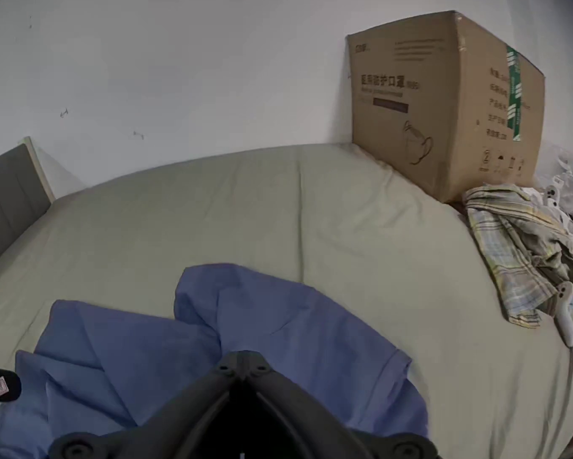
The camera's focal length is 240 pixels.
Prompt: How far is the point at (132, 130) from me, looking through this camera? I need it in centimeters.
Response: 81.8 cm

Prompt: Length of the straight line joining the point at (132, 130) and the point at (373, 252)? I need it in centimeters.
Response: 100.2 cm

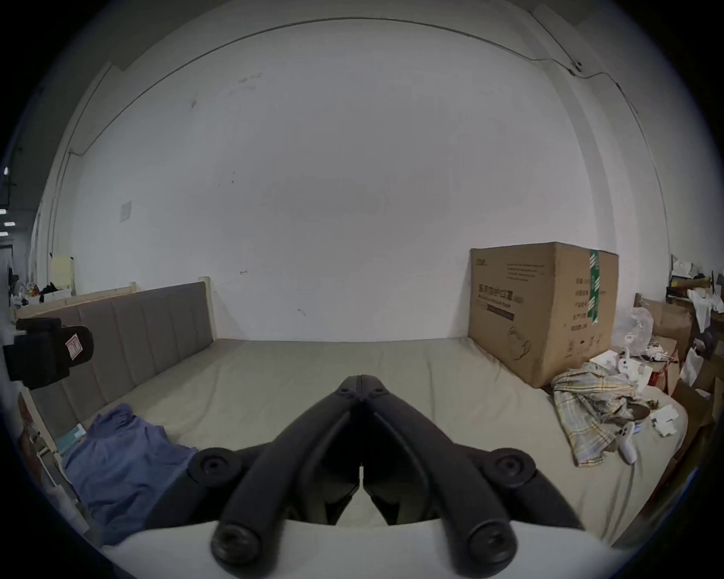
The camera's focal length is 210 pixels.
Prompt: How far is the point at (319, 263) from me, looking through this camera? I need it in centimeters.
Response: 107.5 cm

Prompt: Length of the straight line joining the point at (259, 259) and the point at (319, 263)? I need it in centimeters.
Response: 34.2 cm

